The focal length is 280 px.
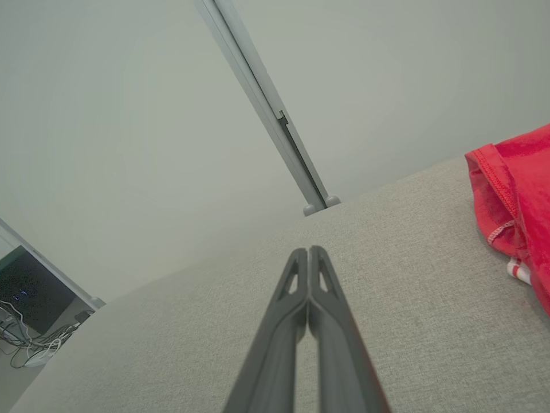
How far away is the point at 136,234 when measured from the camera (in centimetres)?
98.8

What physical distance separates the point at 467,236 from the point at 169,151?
76.2 cm

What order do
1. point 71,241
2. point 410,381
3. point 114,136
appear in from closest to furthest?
1. point 410,381
2. point 114,136
3. point 71,241

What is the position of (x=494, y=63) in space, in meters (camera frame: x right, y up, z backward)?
(0.478, 0.314, -0.583)

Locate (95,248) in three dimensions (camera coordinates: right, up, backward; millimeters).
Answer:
(-634, -149, -1047)

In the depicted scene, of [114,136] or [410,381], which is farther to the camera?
[114,136]

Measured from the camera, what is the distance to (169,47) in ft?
2.295

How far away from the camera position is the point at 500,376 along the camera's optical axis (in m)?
0.155

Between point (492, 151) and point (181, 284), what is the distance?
0.496m

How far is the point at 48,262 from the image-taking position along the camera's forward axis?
1110 mm

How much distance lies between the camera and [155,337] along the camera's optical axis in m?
0.400

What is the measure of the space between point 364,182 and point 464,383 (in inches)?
25.43

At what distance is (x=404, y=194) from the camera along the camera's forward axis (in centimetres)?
39.2

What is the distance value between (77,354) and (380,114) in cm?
79.8

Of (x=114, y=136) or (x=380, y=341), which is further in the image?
(x=114, y=136)

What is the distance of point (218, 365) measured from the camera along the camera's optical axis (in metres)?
0.288

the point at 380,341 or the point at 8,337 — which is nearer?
the point at 380,341

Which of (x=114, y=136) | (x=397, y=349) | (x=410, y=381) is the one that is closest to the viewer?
(x=410, y=381)

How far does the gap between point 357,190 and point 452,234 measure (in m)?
0.519

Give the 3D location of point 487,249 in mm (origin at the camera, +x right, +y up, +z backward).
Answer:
(193, -38, -234)

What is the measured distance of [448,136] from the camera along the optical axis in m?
0.673

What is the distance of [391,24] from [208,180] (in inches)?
23.24

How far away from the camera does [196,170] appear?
2.750 feet
